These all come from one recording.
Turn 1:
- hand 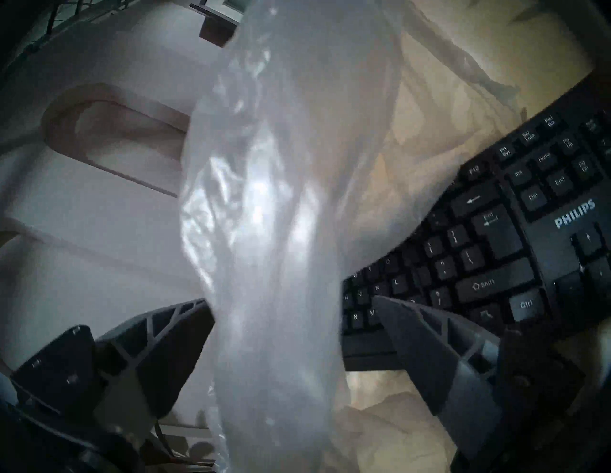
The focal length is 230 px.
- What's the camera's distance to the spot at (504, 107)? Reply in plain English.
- Looking through the camera, the spot at (504, 107) is about 0.5 feet away.
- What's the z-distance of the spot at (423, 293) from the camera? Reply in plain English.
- The range from the camera to the spot at (423, 293) is 0.5 feet.
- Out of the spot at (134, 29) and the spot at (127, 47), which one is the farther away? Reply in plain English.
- Comparing how far the spot at (134, 29) and the spot at (127, 47) are from the camera, the farther is the spot at (134, 29).
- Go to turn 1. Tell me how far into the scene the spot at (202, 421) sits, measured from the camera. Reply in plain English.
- The spot at (202, 421) lies at roughly 3.8 feet from the camera.
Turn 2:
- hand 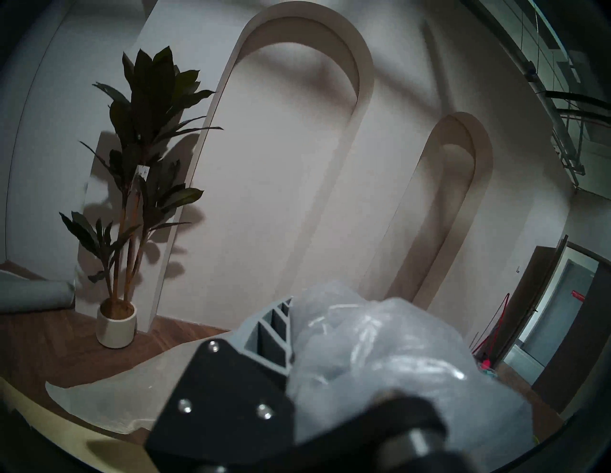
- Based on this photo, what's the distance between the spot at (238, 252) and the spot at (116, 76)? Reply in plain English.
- The 3D distance between the spot at (238, 252) and the spot at (116, 76) comes to 4.2 feet.
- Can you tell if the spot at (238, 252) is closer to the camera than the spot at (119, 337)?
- No
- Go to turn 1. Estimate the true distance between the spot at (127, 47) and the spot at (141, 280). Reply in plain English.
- The Euclidean distance from the spot at (127, 47) to the spot at (141, 280) measures 7.1 feet.
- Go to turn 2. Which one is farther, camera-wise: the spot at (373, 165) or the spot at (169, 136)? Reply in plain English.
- Comparing how far the spot at (373, 165) and the spot at (169, 136) are from the camera, the farther is the spot at (373, 165).
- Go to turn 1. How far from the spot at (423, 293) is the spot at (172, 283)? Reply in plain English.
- Going straight from the spot at (172, 283) to the spot at (423, 293) covers 4.9 feet.
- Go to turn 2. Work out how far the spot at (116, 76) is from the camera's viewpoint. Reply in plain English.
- The distance from the camera to the spot at (116, 76) is 3.4 feet.
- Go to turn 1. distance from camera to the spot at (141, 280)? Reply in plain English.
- The spot at (141, 280) appears at a camera distance of 4.2 feet.
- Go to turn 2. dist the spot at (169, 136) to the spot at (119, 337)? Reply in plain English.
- The distance of the spot at (169, 136) from the spot at (119, 337) is about 3.6 feet.
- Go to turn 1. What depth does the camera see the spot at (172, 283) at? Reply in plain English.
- The spot at (172, 283) has a depth from the camera of 4.4 feet.
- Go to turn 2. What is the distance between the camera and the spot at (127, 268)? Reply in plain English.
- From the lens, the spot at (127, 268) is about 3.7 feet away.
